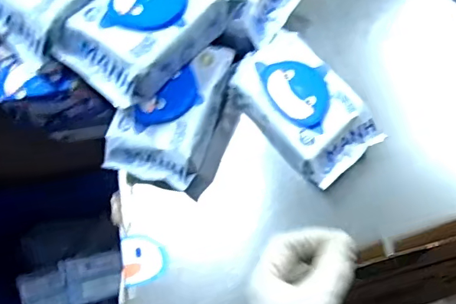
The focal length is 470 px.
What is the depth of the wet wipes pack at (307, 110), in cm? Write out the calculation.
Endpoints: (249, 53), (352, 167)
Real size ≈ 20.2 cm
Size in pixels = √((352 − 249)² + (167 − 53)²) = 154 px
Distance from the camera = focal length × real size / size in pixels = 470 × 20.2 / 154 = 61.6 cm
